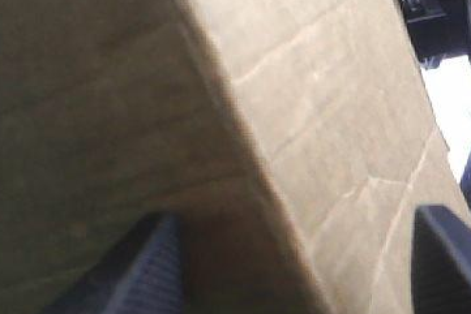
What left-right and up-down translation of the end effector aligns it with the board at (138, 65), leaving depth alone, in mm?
27 mm to the left; 37 mm up

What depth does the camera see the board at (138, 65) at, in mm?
107 mm

